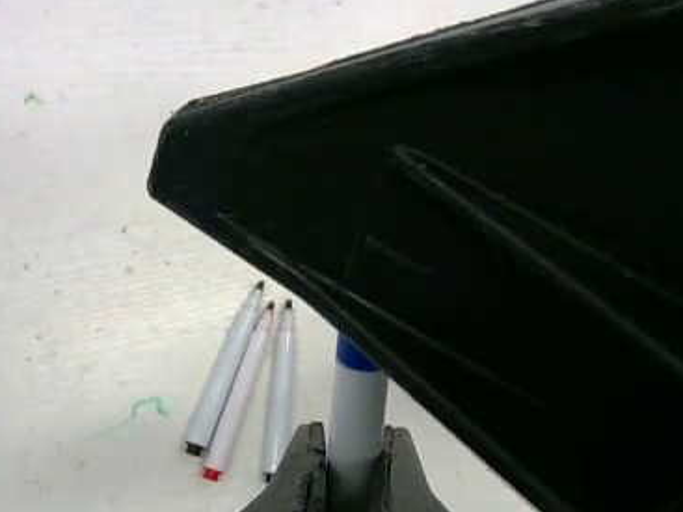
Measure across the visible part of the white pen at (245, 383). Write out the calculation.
Physical span ≈ 8.3 cm
Opposite edges: (209, 480), (272, 313)
Span in pixels = √((272 - 209)² + (480 - 313)²) = 178 px
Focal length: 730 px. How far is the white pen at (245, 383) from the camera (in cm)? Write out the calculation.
Depth = focal length · physical span / span in pixels = 730 · 8.3 / 178 = 34.0 cm
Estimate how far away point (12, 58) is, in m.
0.32
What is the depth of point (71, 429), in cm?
30.8
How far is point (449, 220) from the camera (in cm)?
8.2
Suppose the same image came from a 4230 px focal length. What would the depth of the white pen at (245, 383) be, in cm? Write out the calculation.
Depth = focal length · physical span / span in pixels = 4230 · 8.3 / 178 = 197.2 cm
